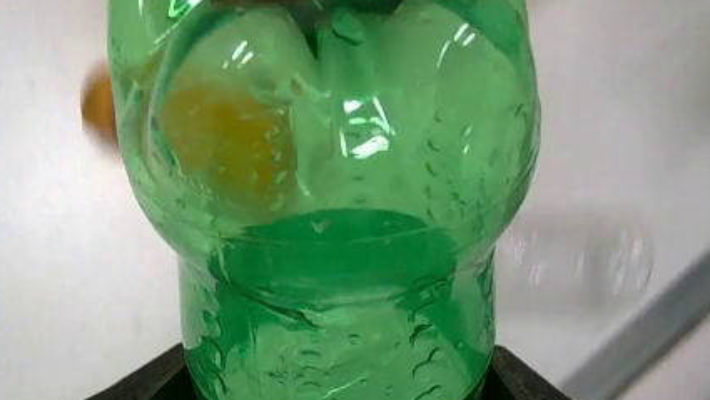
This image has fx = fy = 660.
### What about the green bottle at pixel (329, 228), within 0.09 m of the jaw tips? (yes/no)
yes

